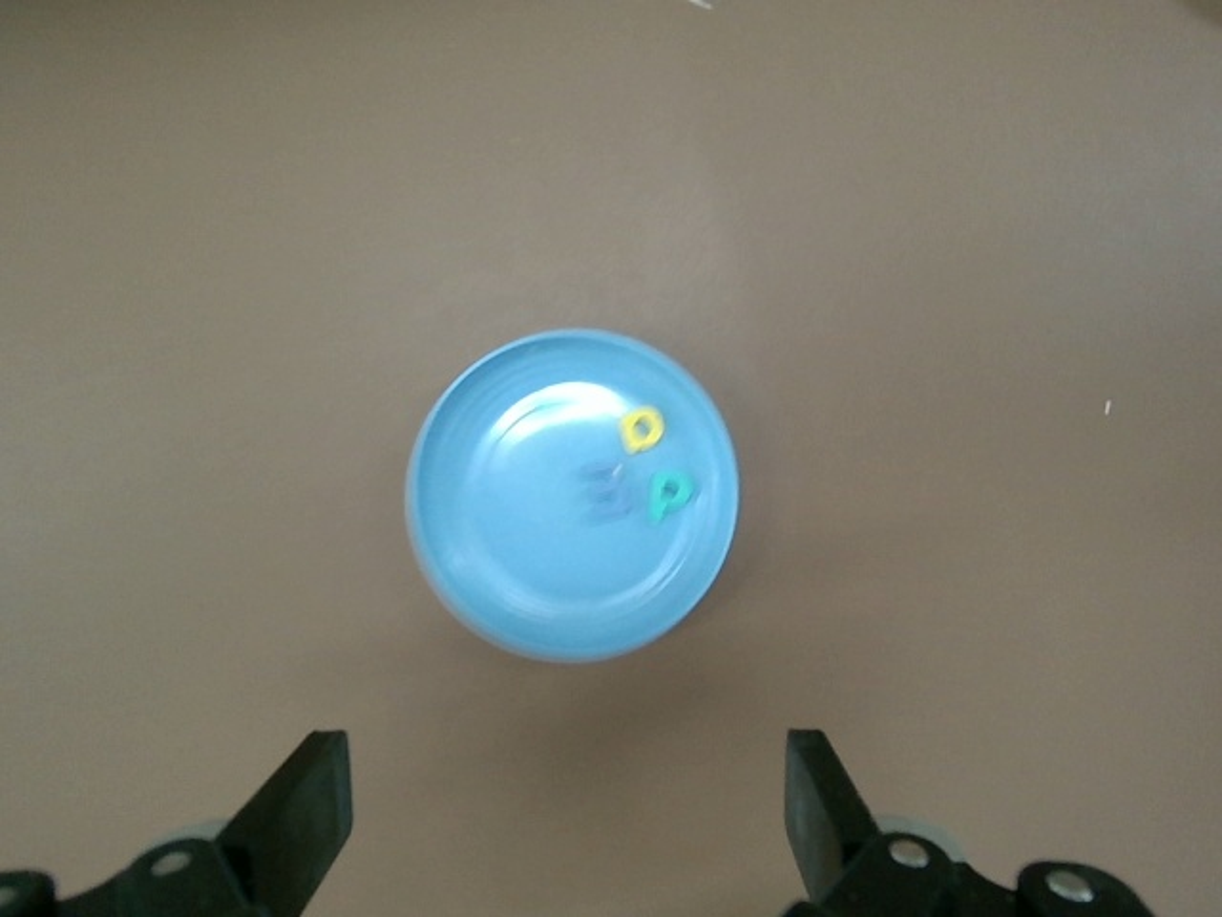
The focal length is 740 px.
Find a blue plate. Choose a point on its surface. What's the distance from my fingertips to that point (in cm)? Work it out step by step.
Where the fingertips would meet: pixel (570, 746), depth ≈ 16.4 cm
Blue plate: pixel (575, 472), depth ≈ 46.0 cm
Forward = object depth - fingertip depth = 46.0 - 16.4 = 29.6 cm
Right of the fingertips ≈ -1.5 cm
Down from the fingertips ≈ -5.9 cm
Straight-line distance = √(forward² + right² + down²) = √(29.6² + (-1.5)² + (-5.9)²) = 30.2 cm
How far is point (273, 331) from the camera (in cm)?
45.5
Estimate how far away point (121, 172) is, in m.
0.448
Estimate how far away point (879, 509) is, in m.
0.474
